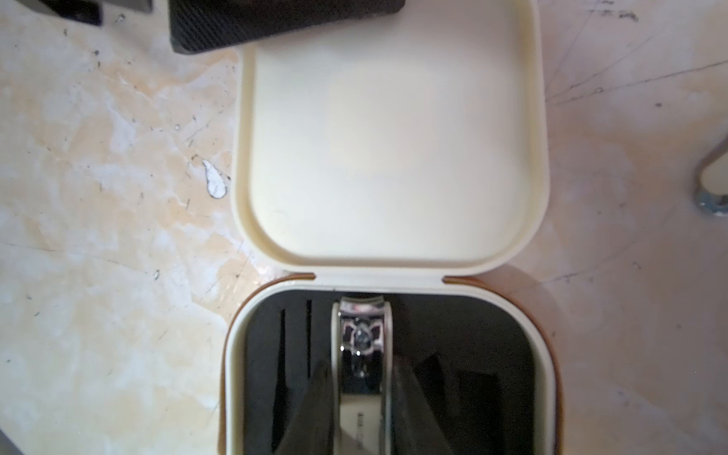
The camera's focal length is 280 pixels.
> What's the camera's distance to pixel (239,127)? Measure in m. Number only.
0.110
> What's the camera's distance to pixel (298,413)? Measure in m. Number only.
0.074
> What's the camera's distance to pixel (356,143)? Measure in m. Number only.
0.106
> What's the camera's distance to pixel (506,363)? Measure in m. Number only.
0.102
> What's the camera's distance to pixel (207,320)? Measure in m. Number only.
0.117
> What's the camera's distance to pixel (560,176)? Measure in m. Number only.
0.102
